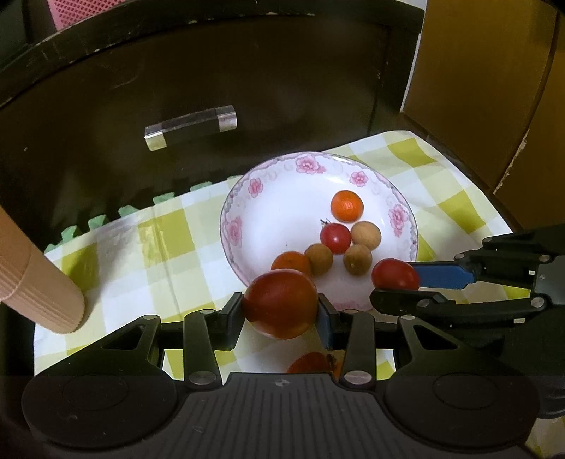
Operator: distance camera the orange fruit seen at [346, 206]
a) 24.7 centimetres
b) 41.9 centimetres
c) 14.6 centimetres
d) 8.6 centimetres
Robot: a)
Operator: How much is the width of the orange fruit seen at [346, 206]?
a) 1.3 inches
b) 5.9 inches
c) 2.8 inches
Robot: a)
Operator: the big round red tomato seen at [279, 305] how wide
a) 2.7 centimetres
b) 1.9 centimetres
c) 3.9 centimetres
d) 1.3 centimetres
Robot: c)
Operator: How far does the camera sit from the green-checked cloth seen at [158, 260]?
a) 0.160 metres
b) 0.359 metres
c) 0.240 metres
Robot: c)
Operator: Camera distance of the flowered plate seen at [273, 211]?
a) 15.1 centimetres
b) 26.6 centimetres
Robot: b)
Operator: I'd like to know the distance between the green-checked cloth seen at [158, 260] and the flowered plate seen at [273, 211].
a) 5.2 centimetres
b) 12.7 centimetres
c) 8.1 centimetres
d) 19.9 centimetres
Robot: b)
